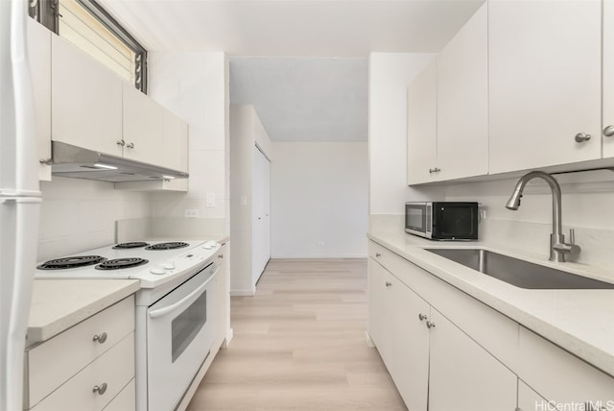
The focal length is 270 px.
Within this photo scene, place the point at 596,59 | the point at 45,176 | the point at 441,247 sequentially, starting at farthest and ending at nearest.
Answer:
the point at 441,247, the point at 45,176, the point at 596,59

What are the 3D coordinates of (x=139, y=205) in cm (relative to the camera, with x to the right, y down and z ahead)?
(-135, 0, 219)

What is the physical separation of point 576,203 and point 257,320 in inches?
101

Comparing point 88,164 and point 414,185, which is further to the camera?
point 414,185

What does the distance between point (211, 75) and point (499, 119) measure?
2.10 meters

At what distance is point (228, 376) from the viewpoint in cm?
186

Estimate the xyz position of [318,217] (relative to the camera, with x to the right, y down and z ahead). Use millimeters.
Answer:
(249, 249, 5629)

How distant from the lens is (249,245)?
3.57 m

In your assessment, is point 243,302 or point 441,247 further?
point 243,302

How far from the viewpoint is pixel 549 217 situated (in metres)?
1.35

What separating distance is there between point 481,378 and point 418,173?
4.94 feet

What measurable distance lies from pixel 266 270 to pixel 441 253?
3.50m

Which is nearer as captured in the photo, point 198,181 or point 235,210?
point 198,181

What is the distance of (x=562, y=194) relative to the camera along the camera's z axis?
1282 millimetres

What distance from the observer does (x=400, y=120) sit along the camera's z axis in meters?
2.29

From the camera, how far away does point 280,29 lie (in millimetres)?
1997

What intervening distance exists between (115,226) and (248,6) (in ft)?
5.77

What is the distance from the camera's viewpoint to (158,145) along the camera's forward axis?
1873 mm

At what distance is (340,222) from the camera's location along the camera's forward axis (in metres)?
5.64

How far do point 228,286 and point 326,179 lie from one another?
3.64m

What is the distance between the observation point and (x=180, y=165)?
2.16 m

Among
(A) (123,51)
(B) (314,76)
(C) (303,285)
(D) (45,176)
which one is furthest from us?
(C) (303,285)

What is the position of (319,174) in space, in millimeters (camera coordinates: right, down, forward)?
(268, -646, 5629)
